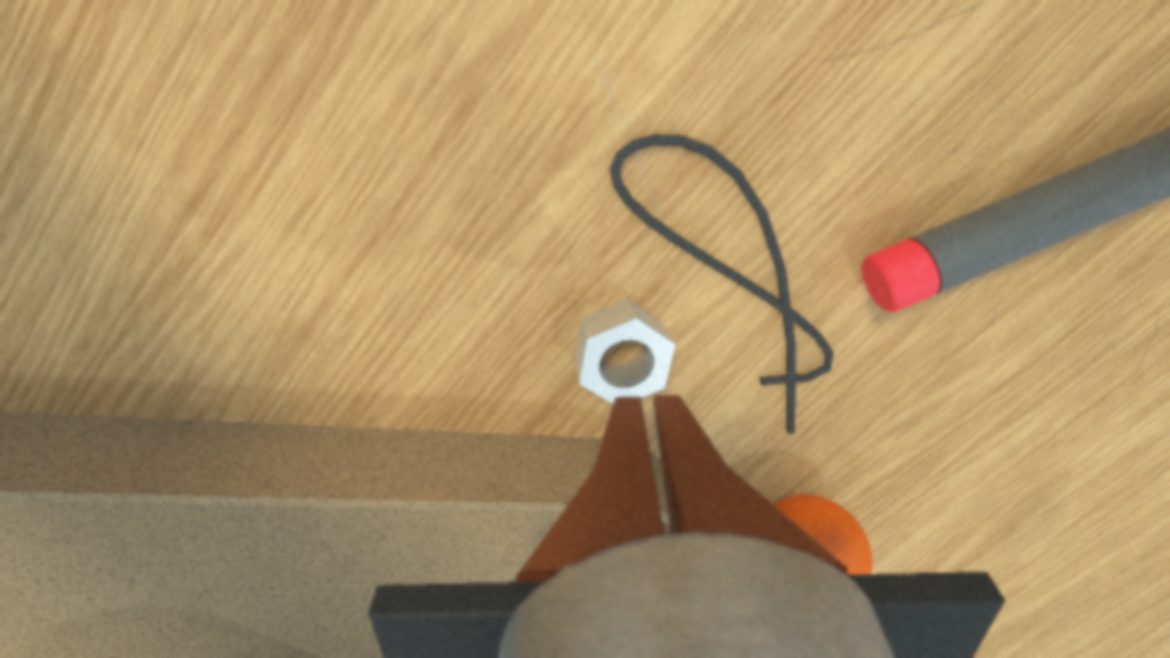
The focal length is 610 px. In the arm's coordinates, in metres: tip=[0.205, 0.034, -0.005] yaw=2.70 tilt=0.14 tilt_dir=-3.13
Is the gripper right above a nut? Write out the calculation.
Nut: at (627, 373)
Where the gripper would land: (617, 325)
Gap right in the image: about 0.003 m
Gap up in the image: about -0.014 m
Image right, in the arm's axes = (cos(yaw), sin(yaw)) = (cos(2.70), sin(2.70)) = (-0.904, 0.427)
Image up, in the arm's axes = (-sin(yaw), cos(yaw)) = (-0.427, -0.904)
Move = gap right * image right + gap up * image up = 0.003 * (-0.904, 0.427) + (-0.014) * (-0.427, -0.904) = (0.003, 0.014) m
Goal = tip + move = (0.205, 0.034) + (0.003, 0.014) = (0.208, 0.048) m
Distance to move = sqrt(0.003^2 + 0.014^2) = 0.014 m
Lined up (within 0.02 m)? 0.014 < 0.02, so yes
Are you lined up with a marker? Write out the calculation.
Marker: at (1021, 223)
Where the gripper would land: (617, 325)
Gap right in the image: about 0.111 m
Gap up in the image: about 0.030 m
Image right, in the arm's axes = (cos(yaw), sin(yaw)) = (cos(2.70), sin(2.70)) = (-0.904, 0.427)
Image up, in the arm's axes = (-sin(yaw), cos(yaw)) = (-0.427, -0.904)
Move = gap right * image right + gap up * image up = 0.111 * (-0.904, 0.427) + 0.030 * (-0.427, -0.904) = (-0.113, 0.020) m
Goal = tip + move = (0.205, 0.034) + (-0.113, 0.020) = (0.092, 0.054) m
Distance to move = sqrt((-0.113)^2 + 0.020^2) = 0.115 m
Lined up (within 0.02 m)? 0.115 >= 0.02, so no
